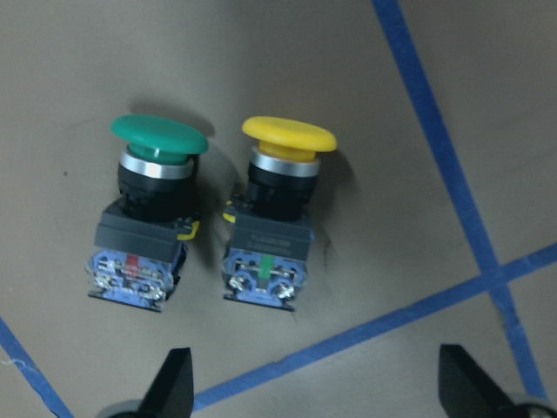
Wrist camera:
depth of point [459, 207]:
0.212 m
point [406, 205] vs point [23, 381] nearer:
point [406, 205]
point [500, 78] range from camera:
0.192 m
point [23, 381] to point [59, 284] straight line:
0.077 m
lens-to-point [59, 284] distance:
0.231 m
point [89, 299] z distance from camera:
0.234 m
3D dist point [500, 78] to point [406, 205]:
0.074 m
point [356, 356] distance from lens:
0.239 m
